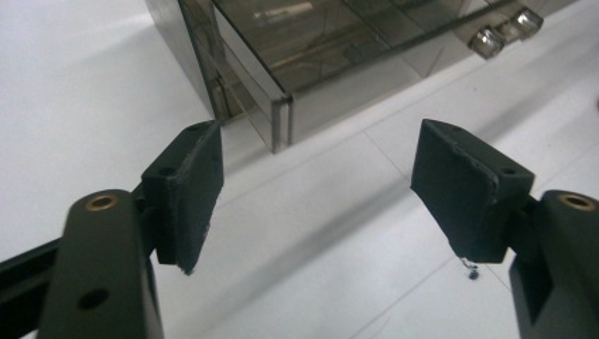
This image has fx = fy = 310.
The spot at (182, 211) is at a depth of 7.7cm.
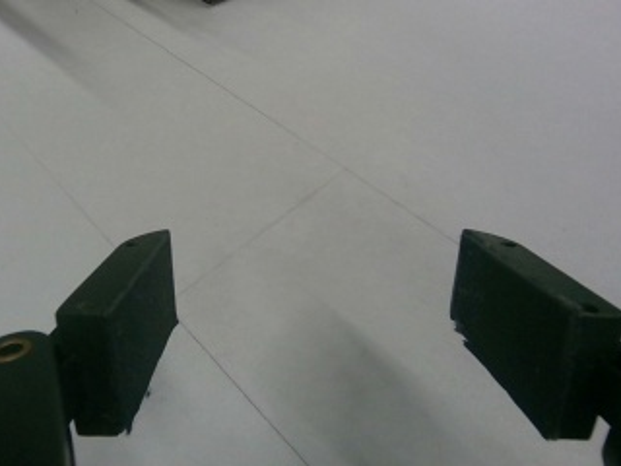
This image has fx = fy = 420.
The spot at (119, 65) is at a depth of 21.8cm.
